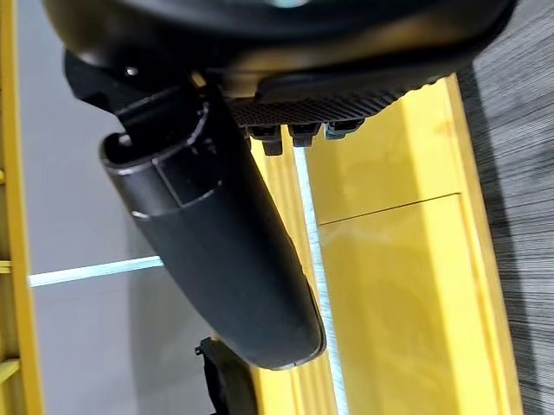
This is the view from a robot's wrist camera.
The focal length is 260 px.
- camera-to-surface at [157, 13] distance: 1.6 in
- the surface at [454, 92] distance from the surface at [333, 234]: 17.6 in
- the surface at [333, 234] distance from viewpoint: 31.2 in
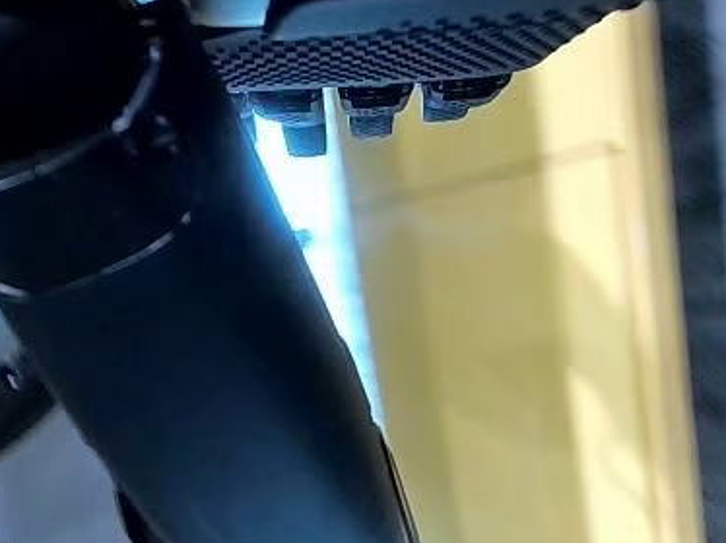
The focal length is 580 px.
- camera-to-surface at [647, 220] distance: 21.4 in
- the surface at [719, 101] distance from the surface at [554, 301]: 10.8 in
- the surface at [655, 466] distance from viewpoint: 22.6 in
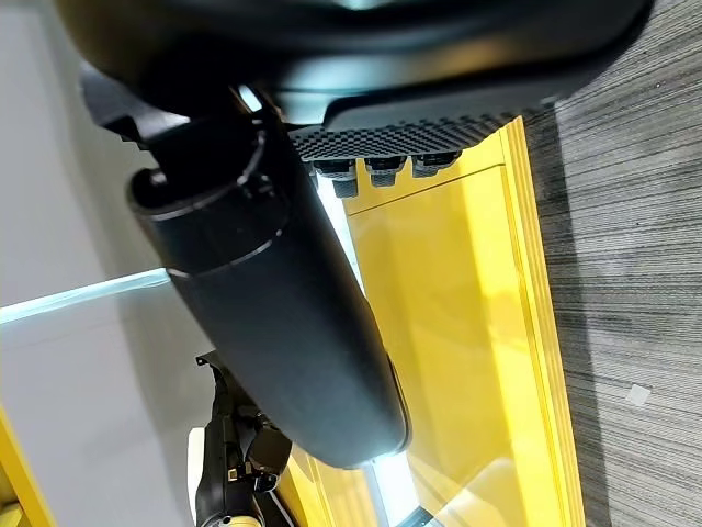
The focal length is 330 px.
- camera-to-surface at [69, 260] distance: 28.6 in
- the surface at [678, 358] distance from the surface at [510, 307]: 11.6 in
- the surface at [510, 307] distance from viewpoint: 21.1 in
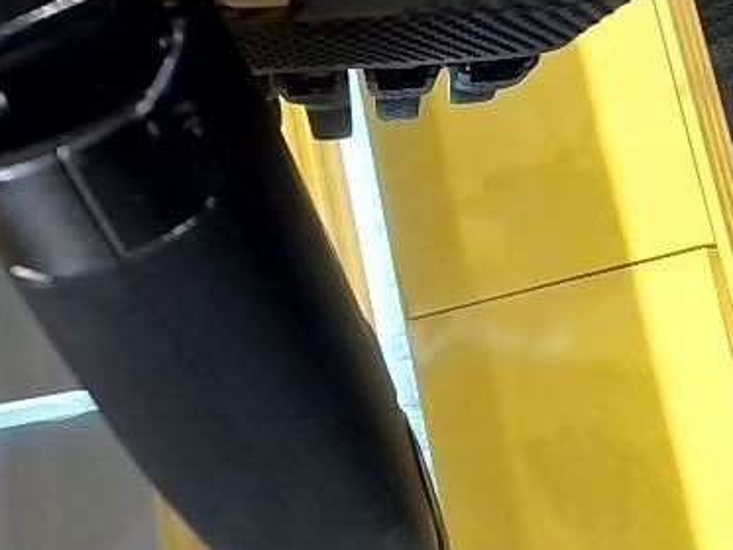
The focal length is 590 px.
- camera-to-surface at [283, 519] distance: 3.2 in
- the surface at [283, 519] distance from the surface at [435, 28]: 2.6 in
- the surface at [323, 472] distance from viewpoint: 3.1 in
